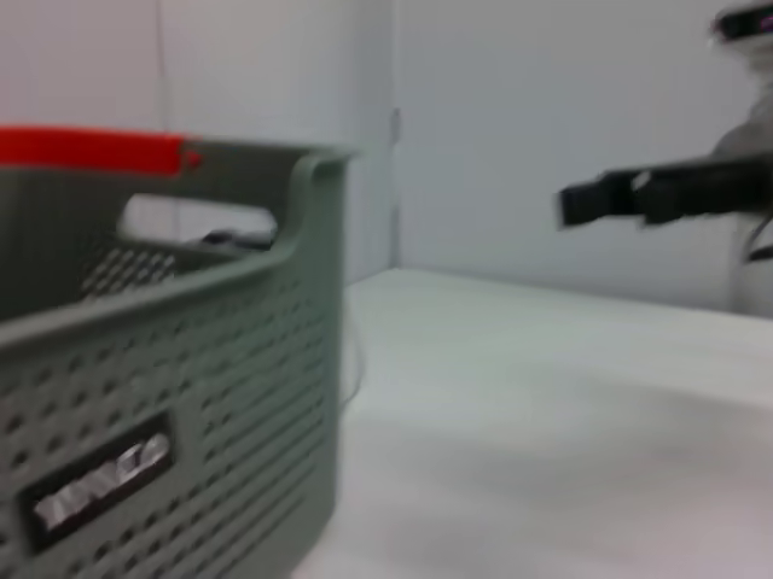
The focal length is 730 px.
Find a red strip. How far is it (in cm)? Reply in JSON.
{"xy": [146, 153], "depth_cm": 42.6}
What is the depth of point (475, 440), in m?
0.483
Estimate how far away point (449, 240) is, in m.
0.934
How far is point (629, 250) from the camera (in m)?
0.848
